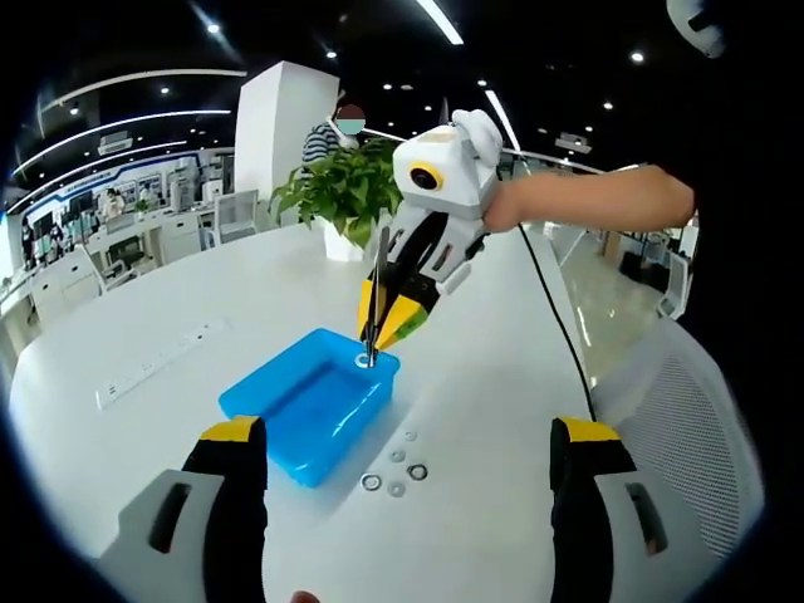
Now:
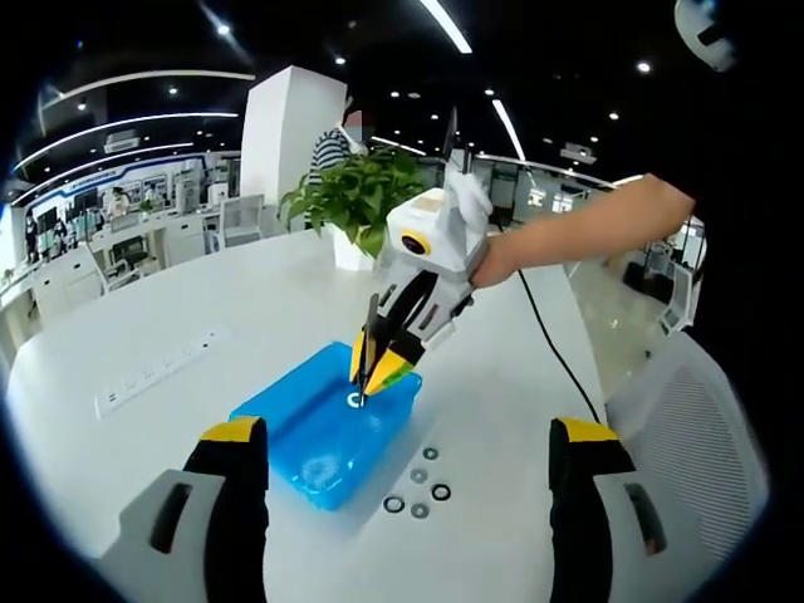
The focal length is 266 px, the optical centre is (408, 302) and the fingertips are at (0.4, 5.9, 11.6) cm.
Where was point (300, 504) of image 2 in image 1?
[285, 481]
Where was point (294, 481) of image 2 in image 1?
[278, 459]
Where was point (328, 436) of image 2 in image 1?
[313, 417]
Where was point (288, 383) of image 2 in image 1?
[276, 367]
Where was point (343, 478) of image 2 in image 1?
[323, 455]
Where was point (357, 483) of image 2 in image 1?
[336, 460]
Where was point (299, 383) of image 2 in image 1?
[287, 368]
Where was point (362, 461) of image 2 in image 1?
[341, 440]
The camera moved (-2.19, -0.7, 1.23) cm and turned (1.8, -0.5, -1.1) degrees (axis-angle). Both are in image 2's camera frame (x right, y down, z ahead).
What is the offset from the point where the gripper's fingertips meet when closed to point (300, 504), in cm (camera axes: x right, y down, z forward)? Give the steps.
In image 1: (285, 481)
Lens distortion: too large to triangulate
Depth by eye ≈ 16.7 cm
Right of the camera ≈ -9.3 cm
Down from the camera ≈ 17.5 cm
From the fingertips = (right, down, depth) - fingertips = (-9.3, 17.5, 16.7) - (0.4, 5.9, 11.6) = (-9.7, 11.6, 5.1) cm
Between the fingers? no
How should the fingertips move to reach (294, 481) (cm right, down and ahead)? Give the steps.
In image 1: (278, 459)
Lens distortion: too large to triangulate
Depth by eye ≈ 15.3 cm
Right of the camera ≈ -8.5 cm
Down from the camera ≈ 13.4 cm
From the fingertips = (right, down, depth) - fingertips = (-8.5, 13.4, 15.3) - (0.4, 5.9, 11.6) = (-8.9, 7.5, 3.7) cm
Between the fingers? no
